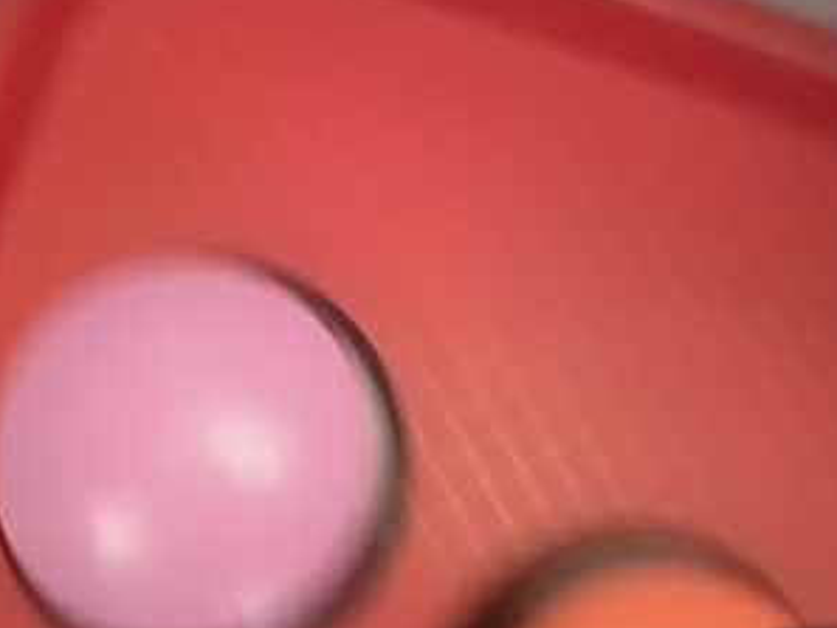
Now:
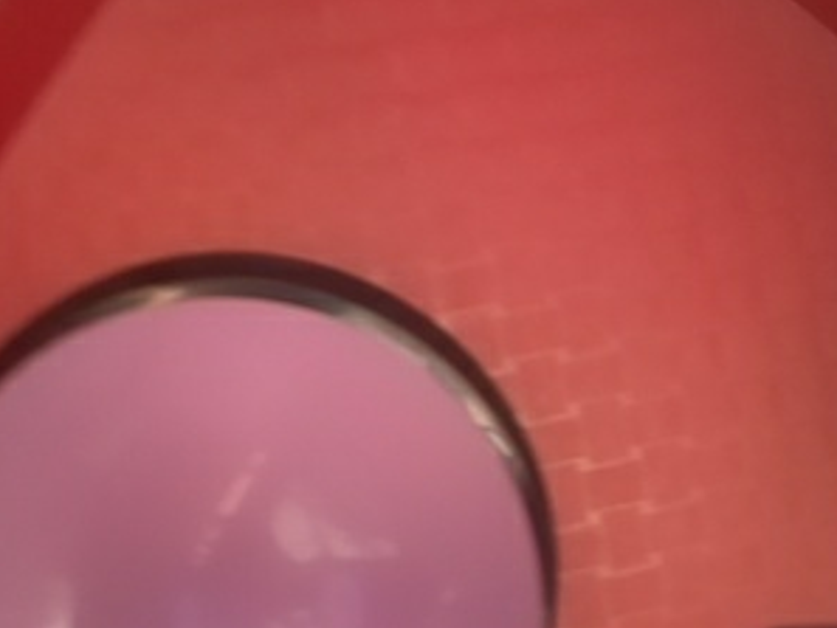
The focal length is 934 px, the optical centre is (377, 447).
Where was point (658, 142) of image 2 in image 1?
[405, 132]
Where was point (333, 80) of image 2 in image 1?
[182, 157]
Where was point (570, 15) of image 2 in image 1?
[324, 72]
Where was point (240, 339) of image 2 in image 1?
[144, 305]
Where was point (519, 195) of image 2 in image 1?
[323, 192]
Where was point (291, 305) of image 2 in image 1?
[170, 278]
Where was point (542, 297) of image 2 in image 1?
[357, 252]
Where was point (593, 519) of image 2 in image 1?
[437, 388]
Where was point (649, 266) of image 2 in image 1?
[424, 211]
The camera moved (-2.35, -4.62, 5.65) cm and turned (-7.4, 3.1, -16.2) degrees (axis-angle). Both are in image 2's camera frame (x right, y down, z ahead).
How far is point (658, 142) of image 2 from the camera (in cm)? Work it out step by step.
Same point in image 1: (405, 132)
Lens distortion: small
With the camera's turn undone = (405, 132) rotated by (7.4, -3.1, 16.2) degrees = (464, 8)
Parallax in x = 464 - 658 = -194 px
Pixels from centre = 464 - 377 = 87 px
Depth = (focal length · move right - pixels from centre · move ahead) / parallax = (934 · (-2.35) - 87 · 5.65) / (-194) = (-2194.9 - 491.55) / (-194) = -2686.45 / (-194) = 13.8 cm
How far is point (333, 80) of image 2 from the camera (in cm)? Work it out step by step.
Same point in image 1: (182, 157)
Lens distortion: small
With the camera's turn undone = (182, 157) rotated by (7.4, -3.1, 16.2) degrees = (230, -38)
Parallax in y = -38 - 80 = -118 px
Pixels from centre = -38 - 447 = -485 px
Depth = (focal length · move down - pixels from centre · move ahead) / parallax = (934 · (-4.62) - (-485) · 5.65) / (-118) = (-4315.08 - (-2740.25)) / (-118) = -1574.83 / (-118) = 13.3 cm
